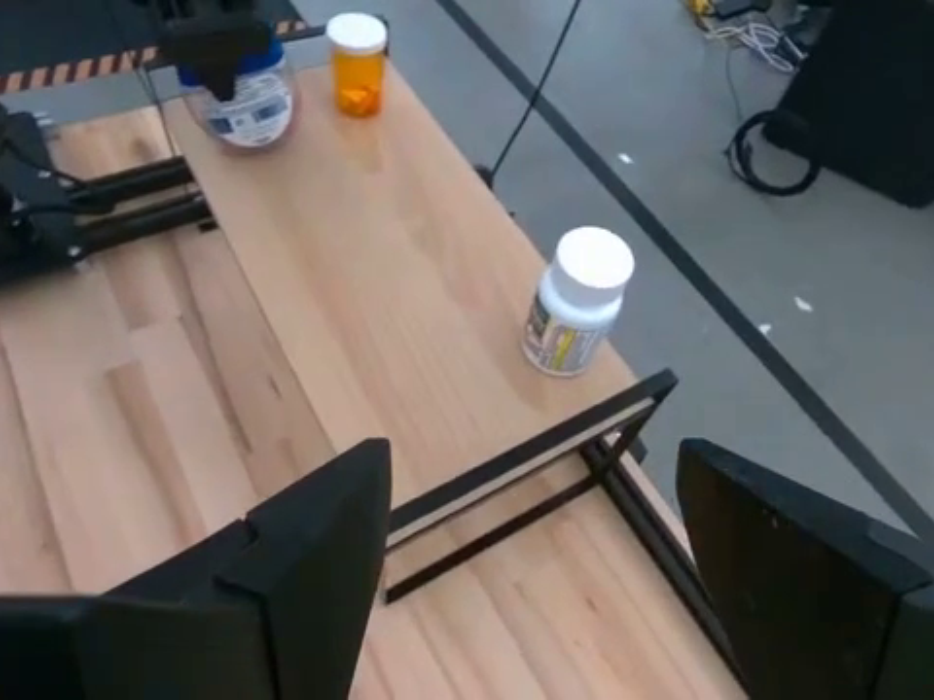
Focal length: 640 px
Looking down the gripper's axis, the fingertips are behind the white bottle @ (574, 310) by 25.0 centimetres.
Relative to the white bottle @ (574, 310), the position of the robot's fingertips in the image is lower.
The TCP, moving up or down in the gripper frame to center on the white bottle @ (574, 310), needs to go 4.8 centimetres down.
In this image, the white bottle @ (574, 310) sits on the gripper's right.
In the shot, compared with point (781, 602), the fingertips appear higher.
